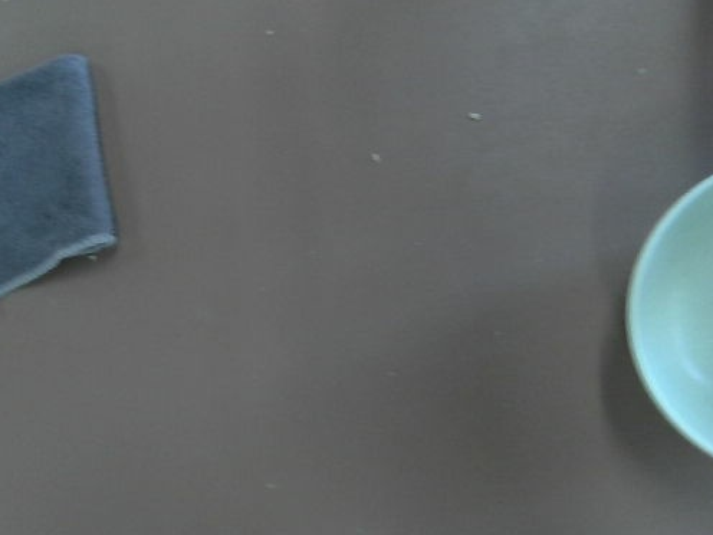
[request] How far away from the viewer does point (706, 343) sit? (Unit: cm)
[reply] Approximately 31.2 cm.
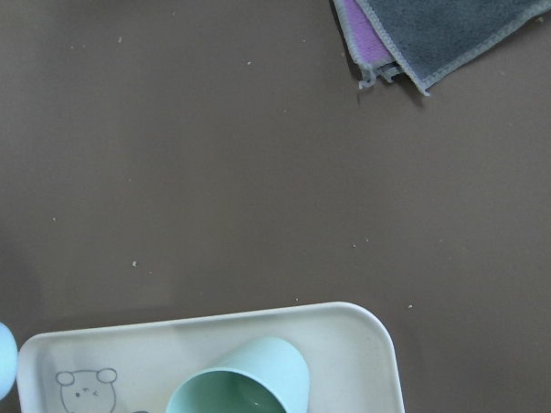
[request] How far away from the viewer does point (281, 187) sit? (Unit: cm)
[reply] Approximately 30.0 cm.
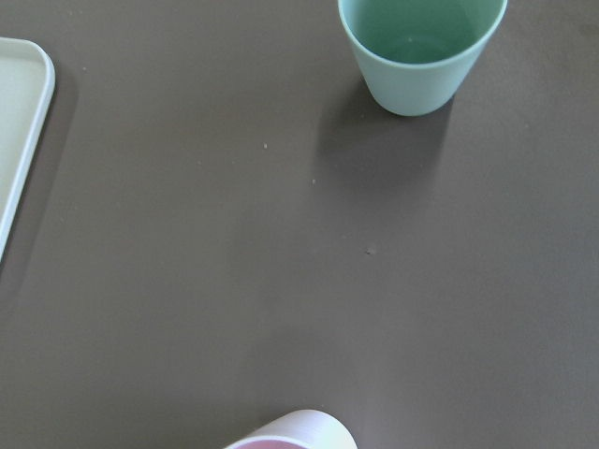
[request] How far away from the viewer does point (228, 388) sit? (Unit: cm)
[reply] Approximately 27.3 cm.
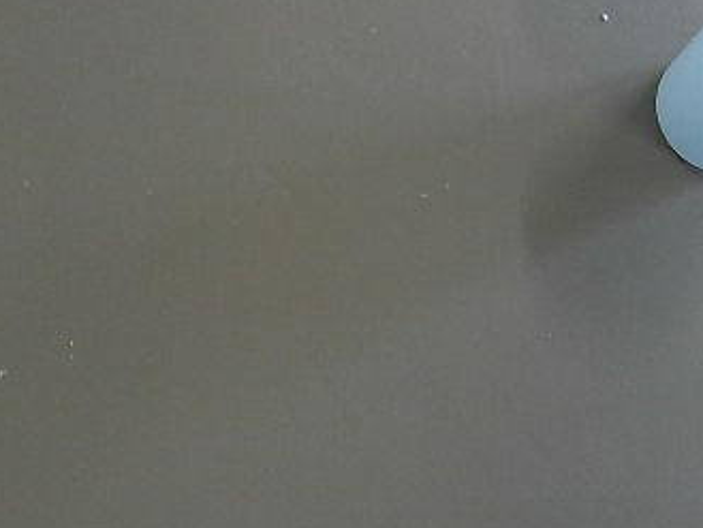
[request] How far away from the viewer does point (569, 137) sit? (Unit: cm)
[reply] Approximately 41.9 cm.
